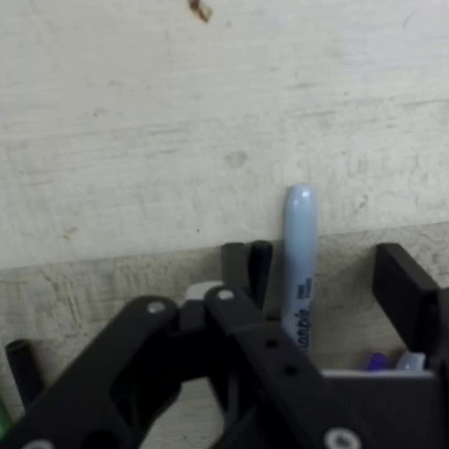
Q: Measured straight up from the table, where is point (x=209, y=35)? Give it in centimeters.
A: 0.0
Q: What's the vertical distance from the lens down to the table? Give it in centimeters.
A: 15.7
